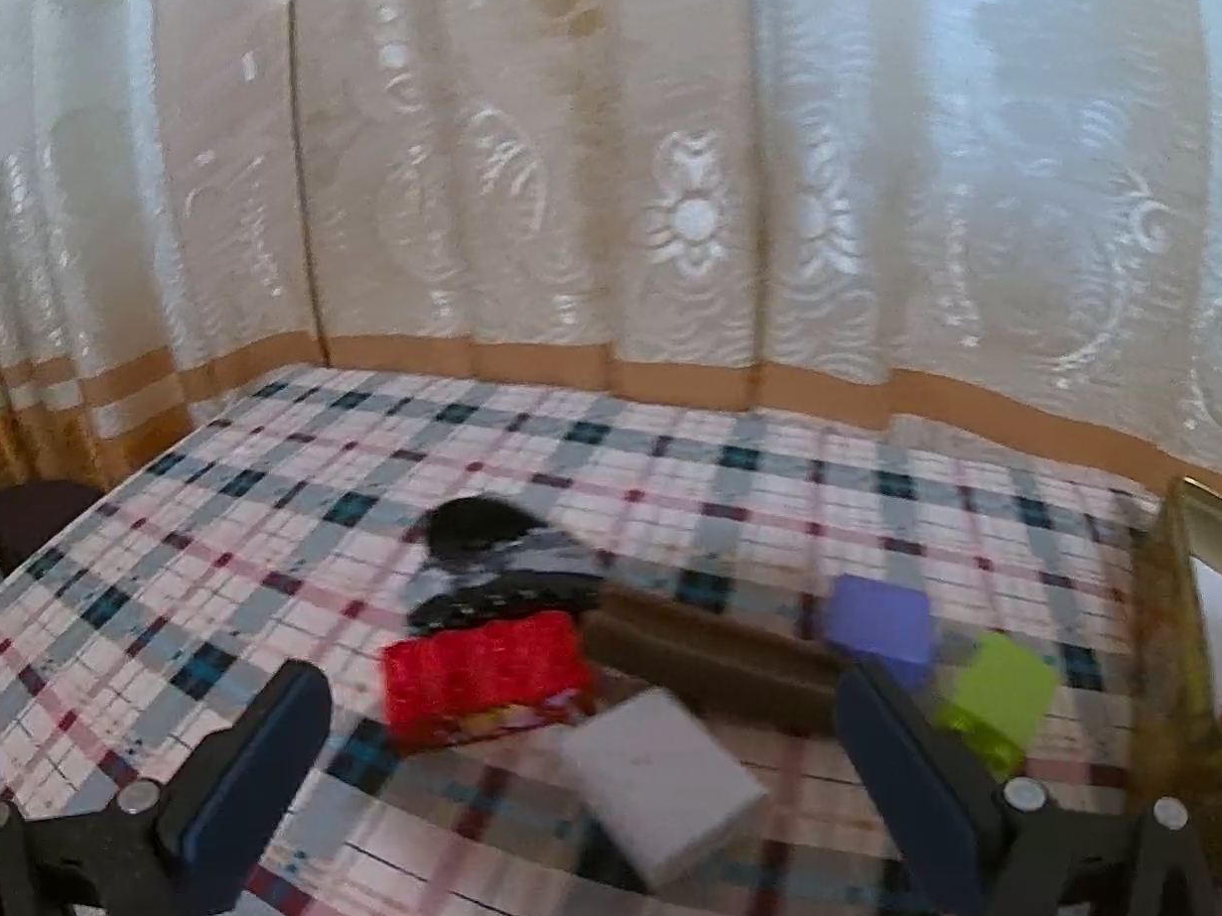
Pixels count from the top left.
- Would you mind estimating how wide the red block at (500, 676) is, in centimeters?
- Roughly 3.4cm.
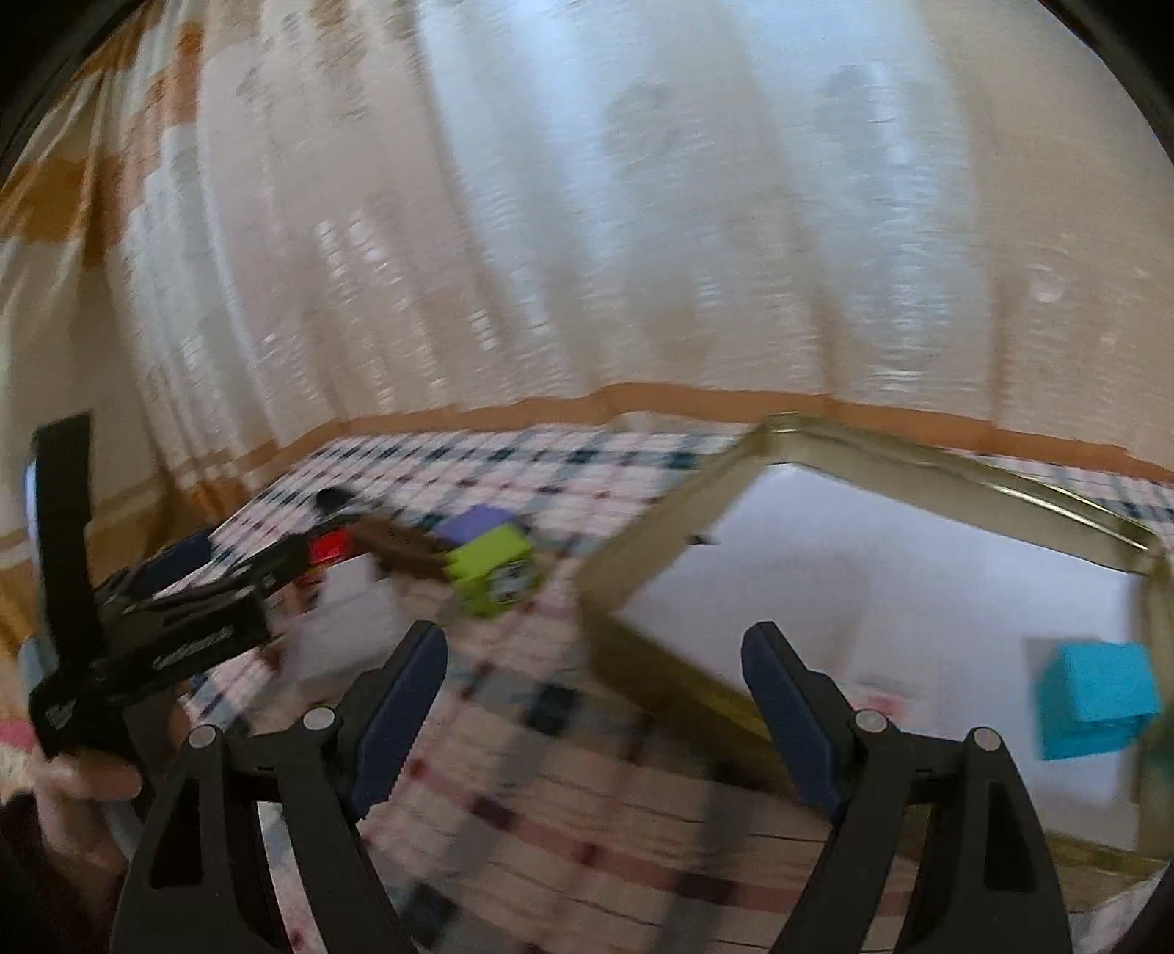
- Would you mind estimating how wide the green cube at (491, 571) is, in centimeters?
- Roughly 4.7cm.
